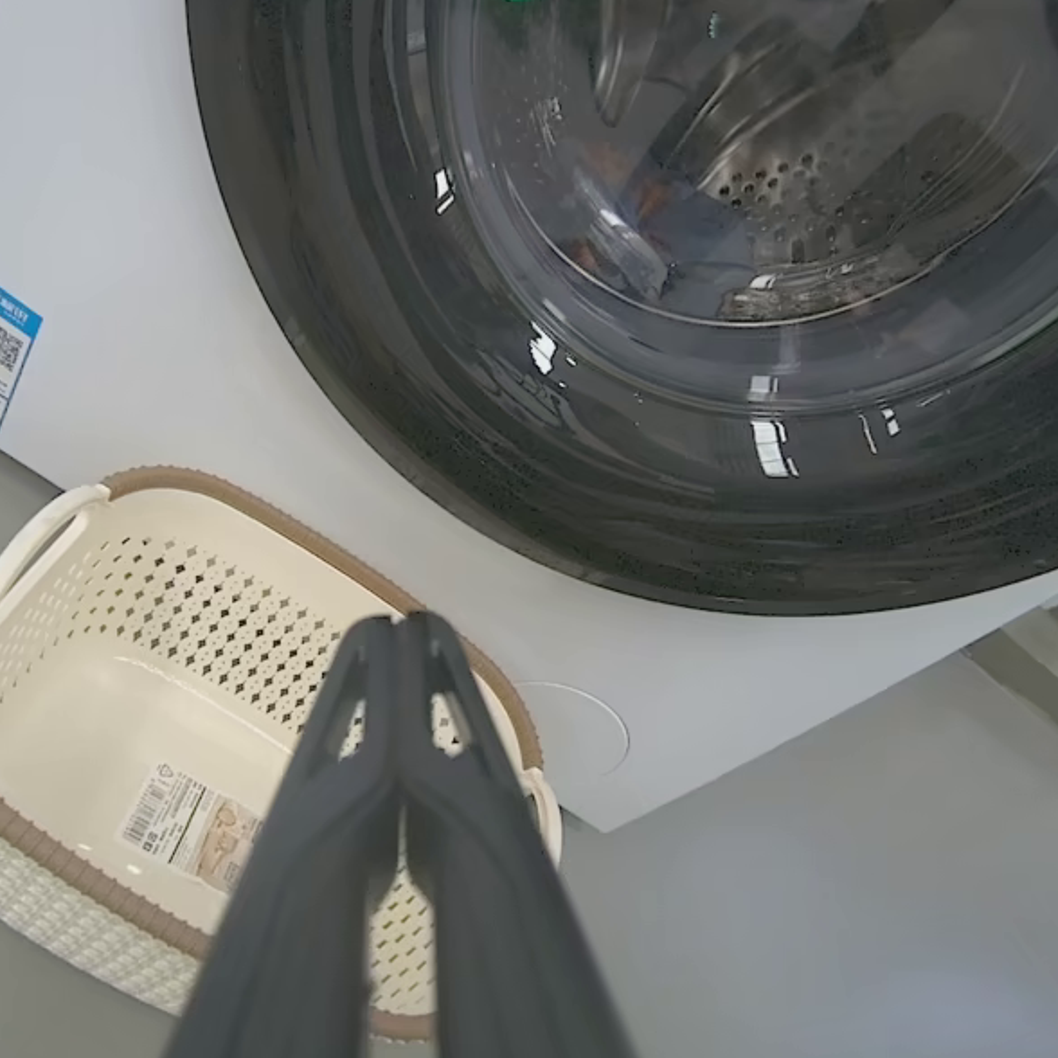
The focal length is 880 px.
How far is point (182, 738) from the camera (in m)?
0.519
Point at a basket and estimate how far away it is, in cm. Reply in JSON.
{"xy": [166, 603], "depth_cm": 51.9}
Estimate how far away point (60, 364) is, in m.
0.489
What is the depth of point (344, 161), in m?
0.361
